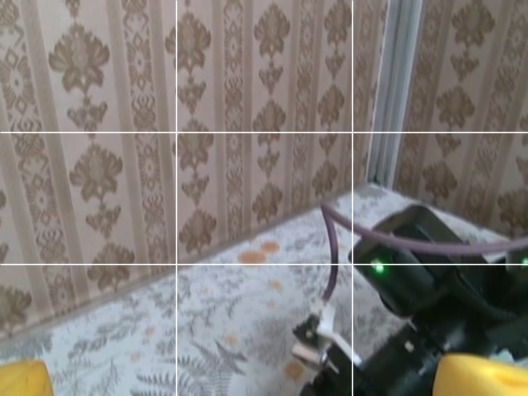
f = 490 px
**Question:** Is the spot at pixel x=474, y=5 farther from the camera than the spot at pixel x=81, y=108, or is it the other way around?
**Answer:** The spot at pixel x=474, y=5

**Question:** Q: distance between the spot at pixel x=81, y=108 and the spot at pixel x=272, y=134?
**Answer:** 31.3 cm

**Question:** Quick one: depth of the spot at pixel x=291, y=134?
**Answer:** 78.7 cm

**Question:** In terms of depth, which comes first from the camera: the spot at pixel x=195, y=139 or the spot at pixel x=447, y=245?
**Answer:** The spot at pixel x=447, y=245

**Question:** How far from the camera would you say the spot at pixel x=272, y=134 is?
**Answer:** 75.7 cm

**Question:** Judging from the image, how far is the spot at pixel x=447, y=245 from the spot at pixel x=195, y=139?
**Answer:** 41.1 cm

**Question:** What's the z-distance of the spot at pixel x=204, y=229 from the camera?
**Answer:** 73.0 cm

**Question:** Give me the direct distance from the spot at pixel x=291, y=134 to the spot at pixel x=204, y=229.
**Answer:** 21.0 cm

